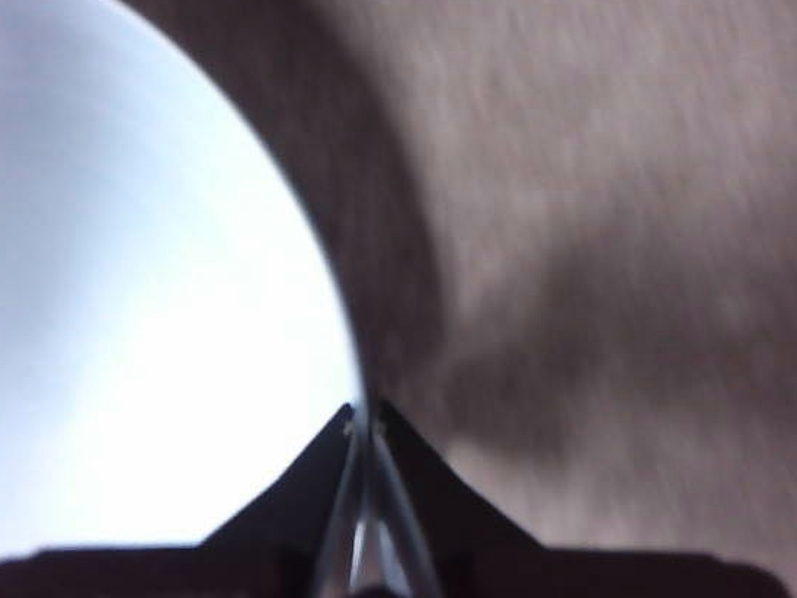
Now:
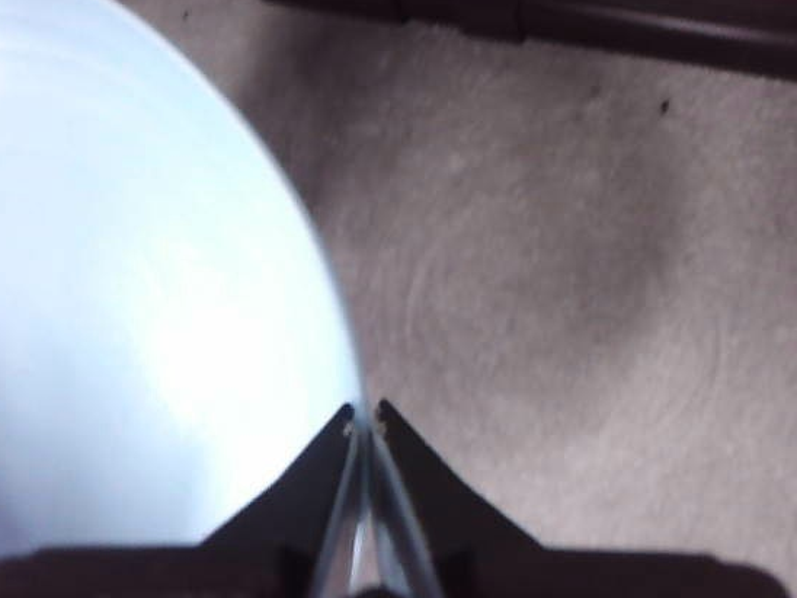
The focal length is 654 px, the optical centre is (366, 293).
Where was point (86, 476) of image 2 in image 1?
out of view
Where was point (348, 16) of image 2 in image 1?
out of view
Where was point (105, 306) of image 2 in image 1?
out of view
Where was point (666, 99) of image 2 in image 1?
out of view
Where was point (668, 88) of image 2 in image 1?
out of view
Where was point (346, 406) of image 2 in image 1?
on the gripper
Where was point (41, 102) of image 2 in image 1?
out of view
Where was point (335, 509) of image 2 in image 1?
on the gripper
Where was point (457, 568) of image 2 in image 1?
on the gripper
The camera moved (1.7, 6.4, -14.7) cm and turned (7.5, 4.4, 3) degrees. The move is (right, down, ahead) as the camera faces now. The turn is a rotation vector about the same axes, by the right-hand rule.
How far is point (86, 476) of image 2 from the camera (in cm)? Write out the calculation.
In image 1: out of view, so can't triangulate
Depth by eye ~ 17.5 cm
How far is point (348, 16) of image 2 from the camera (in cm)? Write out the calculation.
In image 1: out of view, so can't triangulate
Depth by eye ~ 27.5 cm
